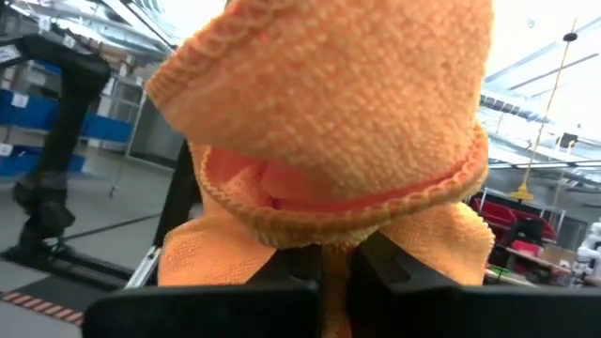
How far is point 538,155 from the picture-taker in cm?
442.0

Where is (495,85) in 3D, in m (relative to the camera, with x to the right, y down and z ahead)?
(2.752, -1.207, 4.294)

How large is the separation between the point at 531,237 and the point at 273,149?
4616 mm

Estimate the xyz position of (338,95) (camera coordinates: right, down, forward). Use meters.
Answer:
(0.008, -0.016, 0.065)

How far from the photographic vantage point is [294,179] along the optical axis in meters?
0.07

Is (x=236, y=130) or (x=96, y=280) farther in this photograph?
(x=96, y=280)

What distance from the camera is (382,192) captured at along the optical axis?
0.07m

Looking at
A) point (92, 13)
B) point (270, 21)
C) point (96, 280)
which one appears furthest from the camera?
point (92, 13)

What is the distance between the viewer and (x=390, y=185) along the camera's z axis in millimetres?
73

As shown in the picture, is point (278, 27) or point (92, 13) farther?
point (92, 13)

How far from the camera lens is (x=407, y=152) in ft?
0.23

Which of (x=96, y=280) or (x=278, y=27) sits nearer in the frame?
(x=278, y=27)

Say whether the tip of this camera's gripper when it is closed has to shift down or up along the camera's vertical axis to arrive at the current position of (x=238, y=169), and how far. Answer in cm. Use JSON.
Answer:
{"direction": "up", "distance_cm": 1.9}

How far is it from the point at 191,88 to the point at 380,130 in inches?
1.71

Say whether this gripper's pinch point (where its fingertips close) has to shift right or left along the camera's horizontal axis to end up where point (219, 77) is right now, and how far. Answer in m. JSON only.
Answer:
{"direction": "left", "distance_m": 0.028}

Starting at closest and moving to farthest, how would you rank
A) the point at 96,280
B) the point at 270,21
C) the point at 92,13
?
the point at 270,21, the point at 96,280, the point at 92,13

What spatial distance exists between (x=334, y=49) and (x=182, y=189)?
523mm

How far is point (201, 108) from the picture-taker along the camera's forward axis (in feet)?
0.23

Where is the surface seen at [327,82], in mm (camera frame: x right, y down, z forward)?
(5, -19, 64)

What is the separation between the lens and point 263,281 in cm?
5.9

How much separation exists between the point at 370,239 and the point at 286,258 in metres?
0.02

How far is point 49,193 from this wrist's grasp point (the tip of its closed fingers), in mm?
664

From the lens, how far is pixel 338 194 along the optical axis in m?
0.07

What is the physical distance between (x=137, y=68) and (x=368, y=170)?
5.22 metres

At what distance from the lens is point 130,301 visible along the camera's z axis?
0.112 ft

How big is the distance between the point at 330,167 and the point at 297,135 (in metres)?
0.01

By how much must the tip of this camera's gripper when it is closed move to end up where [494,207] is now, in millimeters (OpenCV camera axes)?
(2557, 480, 3921)
